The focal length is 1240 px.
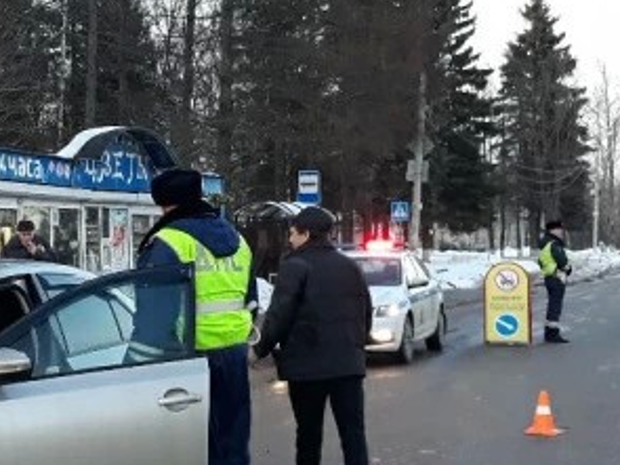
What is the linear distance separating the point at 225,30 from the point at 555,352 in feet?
58.1

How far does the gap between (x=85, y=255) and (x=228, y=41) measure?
47.0 feet

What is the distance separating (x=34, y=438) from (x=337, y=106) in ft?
109

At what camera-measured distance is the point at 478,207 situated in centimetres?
6377

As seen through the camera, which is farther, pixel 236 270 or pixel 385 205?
pixel 385 205

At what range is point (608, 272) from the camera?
57610mm

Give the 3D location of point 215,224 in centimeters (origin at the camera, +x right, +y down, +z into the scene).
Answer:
(-46, -4, 608)

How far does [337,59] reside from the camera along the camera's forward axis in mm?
37355

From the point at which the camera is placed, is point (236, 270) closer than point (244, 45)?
Yes

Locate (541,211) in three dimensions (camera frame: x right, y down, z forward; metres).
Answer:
(14.30, -1.32, 81.60)

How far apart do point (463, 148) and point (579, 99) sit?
21.4m

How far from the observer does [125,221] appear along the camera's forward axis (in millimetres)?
21018

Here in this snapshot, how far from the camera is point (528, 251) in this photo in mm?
80548

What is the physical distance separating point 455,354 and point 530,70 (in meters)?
67.0

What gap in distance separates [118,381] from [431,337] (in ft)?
41.1

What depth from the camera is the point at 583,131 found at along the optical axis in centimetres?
8368

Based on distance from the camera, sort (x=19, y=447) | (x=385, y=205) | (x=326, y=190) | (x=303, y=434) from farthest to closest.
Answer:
(x=385, y=205), (x=326, y=190), (x=303, y=434), (x=19, y=447)

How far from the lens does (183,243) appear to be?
588cm

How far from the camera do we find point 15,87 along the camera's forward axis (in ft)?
81.7

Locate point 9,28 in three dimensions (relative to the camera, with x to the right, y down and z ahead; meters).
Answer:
(-5.88, -4.03, 23.87)

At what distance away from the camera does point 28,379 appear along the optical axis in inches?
198

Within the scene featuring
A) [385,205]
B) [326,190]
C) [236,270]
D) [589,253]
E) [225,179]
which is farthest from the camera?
[589,253]

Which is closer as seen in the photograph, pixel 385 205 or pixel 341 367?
pixel 341 367
